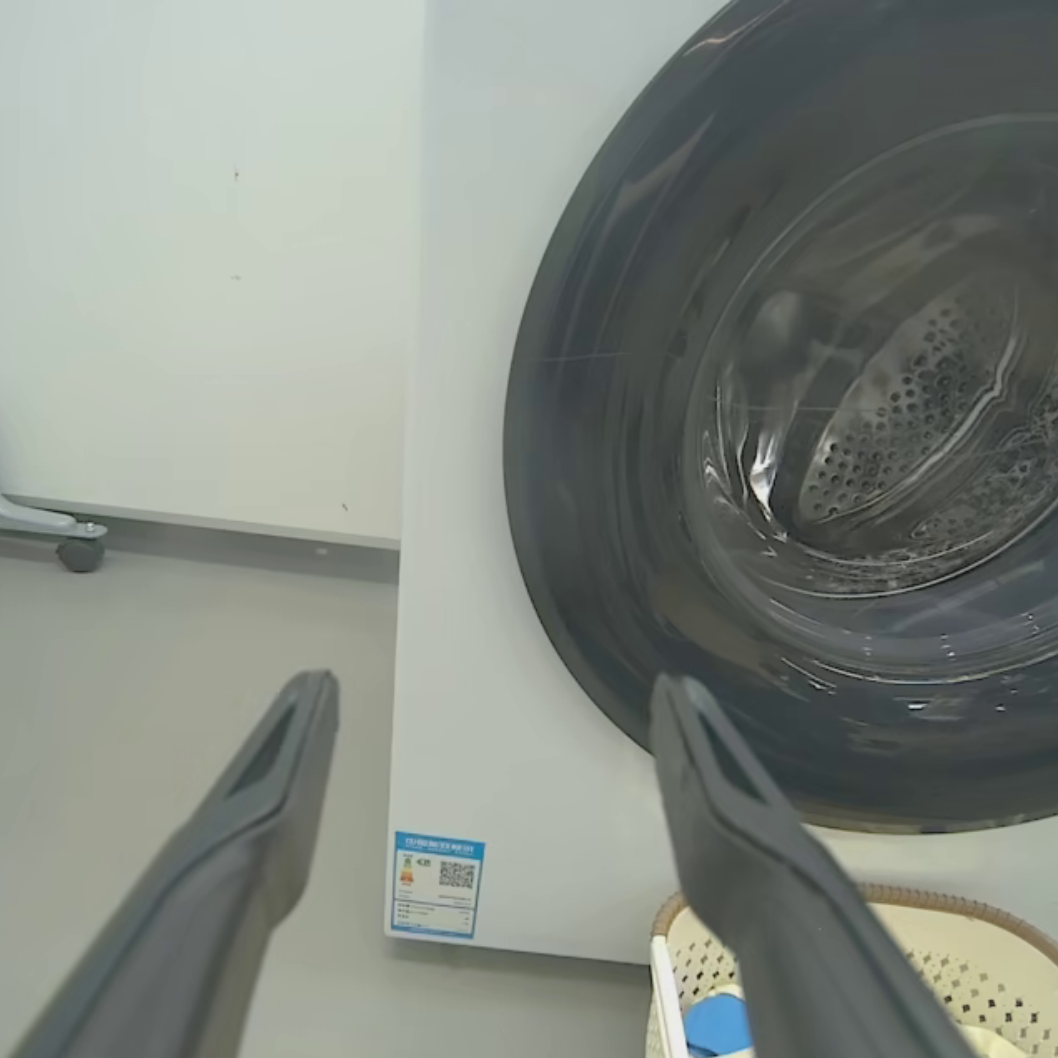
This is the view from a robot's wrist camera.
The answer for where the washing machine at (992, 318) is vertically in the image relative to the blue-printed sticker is up.
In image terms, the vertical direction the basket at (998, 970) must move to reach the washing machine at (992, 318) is up.
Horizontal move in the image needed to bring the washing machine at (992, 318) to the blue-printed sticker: left.
